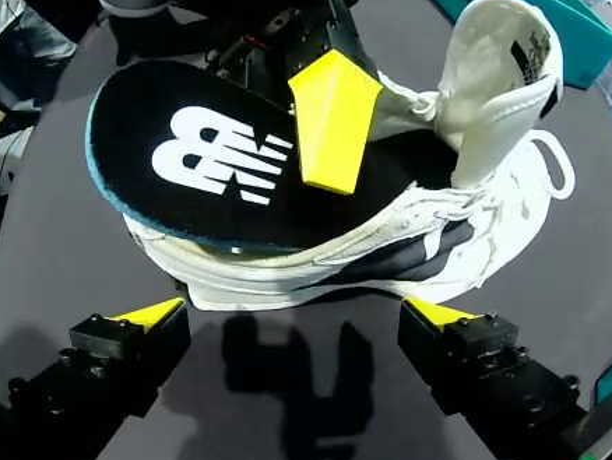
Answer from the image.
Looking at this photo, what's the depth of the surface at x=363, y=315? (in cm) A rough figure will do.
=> 19
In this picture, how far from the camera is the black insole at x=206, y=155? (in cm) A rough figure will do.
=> 8
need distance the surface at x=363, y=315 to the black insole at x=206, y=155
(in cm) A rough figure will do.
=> 16
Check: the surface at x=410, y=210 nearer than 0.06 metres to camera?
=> no
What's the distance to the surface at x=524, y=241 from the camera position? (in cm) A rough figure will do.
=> 17
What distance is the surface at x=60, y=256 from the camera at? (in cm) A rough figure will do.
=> 19
